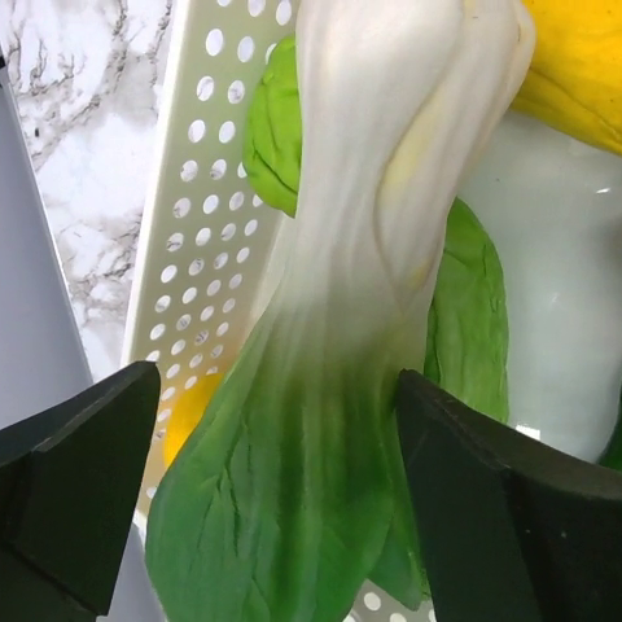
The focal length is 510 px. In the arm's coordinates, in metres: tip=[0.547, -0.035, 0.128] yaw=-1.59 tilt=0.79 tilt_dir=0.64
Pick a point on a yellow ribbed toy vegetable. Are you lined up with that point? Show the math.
Yellow ribbed toy vegetable: pixel (616, 80)
Going straight down, the gripper lands at: (273, 381)
Gap right in the picture ≈ 0.074 m
Gap up in the picture ≈ 0.081 m
Picture right, in the arm's axes = (cos(yaw), sin(yaw)) = (cos(-1.59), sin(-1.59)) = (-0.019, -1.000)
Picture up, in the arm's axes = (-sin(yaw), cos(yaw)) = (1.000, -0.019)
Move = gap right × picture right + gap up × picture up = 0.074 × (-0.019, -1.000) + 0.081 × (1.000, -0.019) = (0.080, -0.076) m
Target = tip + move = (0.547, -0.035) + (0.080, -0.076) = (0.627, -0.111) m
Distance to move = √(0.080² + (-0.076)²) = 0.110 m
Lined up (within 0.02 m)? 0.110 ≥ 0.02, so no
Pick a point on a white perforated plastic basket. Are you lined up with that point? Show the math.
White perforated plastic basket: pixel (566, 210)
Going straight down, the gripper lands at: (273, 381)
Gap right in the picture ≈ 0.063 m
Gap up in the picture ≈ 0.044 m
Picture right, in the arm's axes = (cos(yaw), sin(yaw)) = (cos(-1.59), sin(-1.59)) = (-0.019, -1.000)
Picture up, in the arm's axes = (-sin(yaw), cos(yaw)) = (1.000, -0.019)
Move = gap right × picture right + gap up × picture up = 0.063 × (-0.019, -1.000) + 0.044 × (1.000, -0.019) = (0.043, -0.064) m
Target = tip + move = (0.547, -0.035) + (0.043, -0.064) = (0.590, -0.099) m
Distance to move = √(0.043² + (-0.064)²) = 0.077 m
Lined up (within 0.02 m)? 0.077 ≥ 0.02, so no
